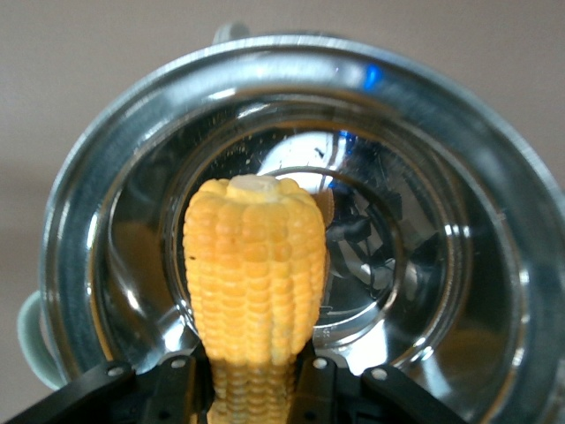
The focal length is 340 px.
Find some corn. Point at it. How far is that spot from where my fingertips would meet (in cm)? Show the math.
Where the fingertips would meet: at (262, 337), depth ≈ 16.4 cm
Corn: at (253, 242), depth ≈ 10.3 cm
Ahead = object depth - fingertip depth = 10.3 - 16.4 = -6.1 cm
Right of the fingertips ≈ 0.2 cm
Down from the fingertips ≈ -5.1 cm
Distance = √(ahead² + right² + down²) = √((-6.1)² + 0.2² + (-5.1)²) = 8.0 cm
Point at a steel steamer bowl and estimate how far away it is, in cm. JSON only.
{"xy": [442, 207], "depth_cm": 21.0}
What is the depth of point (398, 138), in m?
0.193
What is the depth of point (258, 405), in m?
0.123
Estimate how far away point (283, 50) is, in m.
0.127
